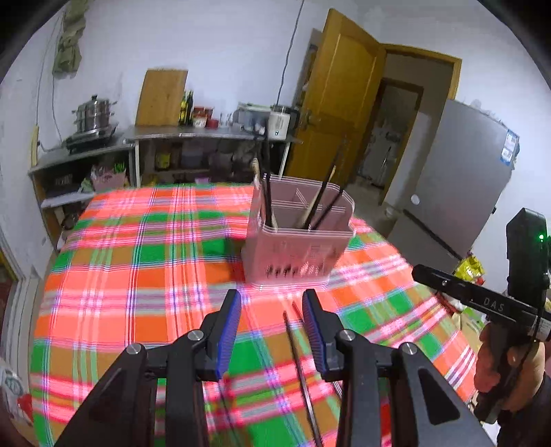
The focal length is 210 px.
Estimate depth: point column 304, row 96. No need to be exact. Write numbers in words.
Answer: One hundred thirty-seven centimetres
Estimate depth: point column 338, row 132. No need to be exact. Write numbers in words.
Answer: One hundred sixty-four centimetres
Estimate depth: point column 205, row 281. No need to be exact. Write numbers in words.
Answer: Thirty centimetres
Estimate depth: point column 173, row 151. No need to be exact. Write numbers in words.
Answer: One hundred thirty-two centimetres
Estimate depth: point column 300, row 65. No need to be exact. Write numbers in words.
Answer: One hundred forty centimetres
